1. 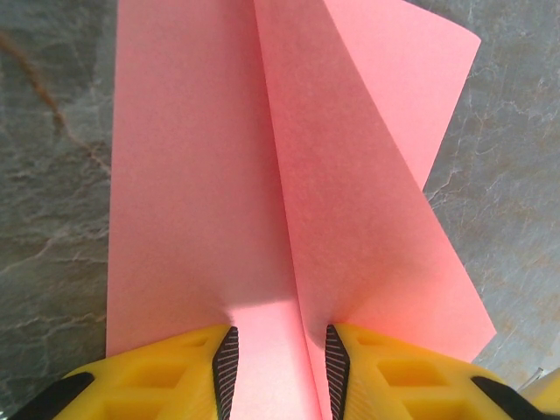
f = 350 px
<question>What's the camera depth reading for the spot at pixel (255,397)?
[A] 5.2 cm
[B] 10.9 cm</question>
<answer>[B]</answer>
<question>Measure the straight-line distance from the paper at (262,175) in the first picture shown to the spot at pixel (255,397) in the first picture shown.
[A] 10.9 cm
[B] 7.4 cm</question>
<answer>[B]</answer>
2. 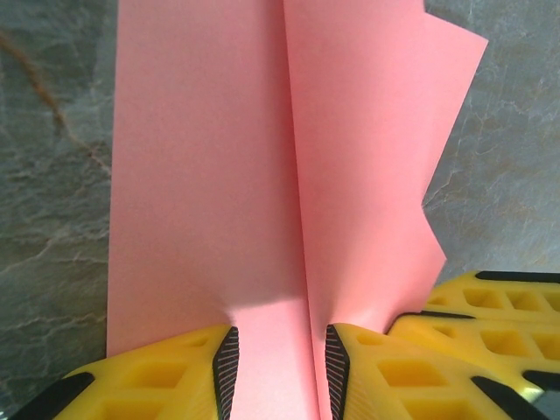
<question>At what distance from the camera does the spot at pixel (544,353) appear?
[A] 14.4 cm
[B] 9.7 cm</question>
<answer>[B]</answer>
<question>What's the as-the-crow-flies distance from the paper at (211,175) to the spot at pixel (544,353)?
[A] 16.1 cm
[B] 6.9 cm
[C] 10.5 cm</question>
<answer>[C]</answer>
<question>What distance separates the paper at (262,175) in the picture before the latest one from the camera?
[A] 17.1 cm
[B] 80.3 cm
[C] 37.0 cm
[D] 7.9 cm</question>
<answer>[D]</answer>
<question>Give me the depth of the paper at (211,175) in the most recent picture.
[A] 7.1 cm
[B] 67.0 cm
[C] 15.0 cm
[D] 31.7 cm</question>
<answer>[A]</answer>
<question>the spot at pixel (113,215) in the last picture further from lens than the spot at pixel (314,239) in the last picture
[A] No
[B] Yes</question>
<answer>[A]</answer>
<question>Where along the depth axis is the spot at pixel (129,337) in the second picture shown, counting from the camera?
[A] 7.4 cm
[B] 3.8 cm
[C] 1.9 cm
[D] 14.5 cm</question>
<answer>[A]</answer>
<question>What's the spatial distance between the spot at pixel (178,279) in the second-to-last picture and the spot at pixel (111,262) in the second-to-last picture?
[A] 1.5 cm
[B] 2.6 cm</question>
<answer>[A]</answer>
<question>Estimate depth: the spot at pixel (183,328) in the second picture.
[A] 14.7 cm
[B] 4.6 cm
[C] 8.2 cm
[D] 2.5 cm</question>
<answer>[C]</answer>
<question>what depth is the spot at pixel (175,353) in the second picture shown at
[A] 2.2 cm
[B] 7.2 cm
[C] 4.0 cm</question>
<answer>[B]</answer>
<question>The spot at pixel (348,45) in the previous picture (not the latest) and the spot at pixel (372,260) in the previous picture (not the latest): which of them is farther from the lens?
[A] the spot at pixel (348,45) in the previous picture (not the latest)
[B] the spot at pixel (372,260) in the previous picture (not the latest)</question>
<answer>[B]</answer>
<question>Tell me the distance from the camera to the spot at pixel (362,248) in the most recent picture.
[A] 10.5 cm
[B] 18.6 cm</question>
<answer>[A]</answer>
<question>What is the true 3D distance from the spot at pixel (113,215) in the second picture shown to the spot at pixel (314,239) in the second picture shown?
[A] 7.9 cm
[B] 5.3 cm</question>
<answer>[B]</answer>
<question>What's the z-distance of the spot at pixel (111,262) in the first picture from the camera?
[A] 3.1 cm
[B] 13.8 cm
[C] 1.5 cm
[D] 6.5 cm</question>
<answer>[D]</answer>
